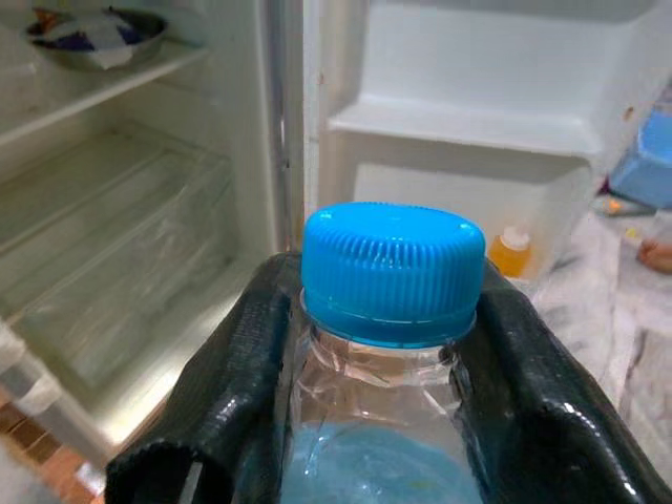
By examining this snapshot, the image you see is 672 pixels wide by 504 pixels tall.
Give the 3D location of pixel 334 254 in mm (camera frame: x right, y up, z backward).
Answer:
(0, -1, -66)

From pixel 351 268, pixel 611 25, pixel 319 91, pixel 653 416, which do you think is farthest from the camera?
pixel 653 416

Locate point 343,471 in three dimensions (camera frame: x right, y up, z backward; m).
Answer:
(0.001, -0.044, -0.085)

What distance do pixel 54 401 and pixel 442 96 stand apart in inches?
21.68

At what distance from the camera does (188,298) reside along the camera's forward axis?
0.770 metres

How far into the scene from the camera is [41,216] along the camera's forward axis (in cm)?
62.7

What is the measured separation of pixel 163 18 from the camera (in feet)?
1.853

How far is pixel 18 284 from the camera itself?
0.575 meters

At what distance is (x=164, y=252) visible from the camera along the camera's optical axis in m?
0.671

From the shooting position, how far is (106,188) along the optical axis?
0.690 meters

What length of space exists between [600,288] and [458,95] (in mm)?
963

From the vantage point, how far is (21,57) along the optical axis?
46.6cm

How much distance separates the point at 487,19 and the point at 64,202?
0.635 meters

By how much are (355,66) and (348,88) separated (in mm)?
29

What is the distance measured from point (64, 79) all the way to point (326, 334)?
0.530 m

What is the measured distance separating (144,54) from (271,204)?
281 mm

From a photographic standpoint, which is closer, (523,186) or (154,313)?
(523,186)

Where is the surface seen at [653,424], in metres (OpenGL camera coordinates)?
(0.682, -0.378, -0.919)

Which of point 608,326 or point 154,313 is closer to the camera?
point 154,313

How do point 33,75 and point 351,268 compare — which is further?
point 33,75

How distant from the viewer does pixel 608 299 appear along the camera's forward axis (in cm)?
115.6

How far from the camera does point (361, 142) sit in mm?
557

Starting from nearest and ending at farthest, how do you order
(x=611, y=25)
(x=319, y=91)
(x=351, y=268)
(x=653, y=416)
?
(x=351, y=268), (x=611, y=25), (x=319, y=91), (x=653, y=416)
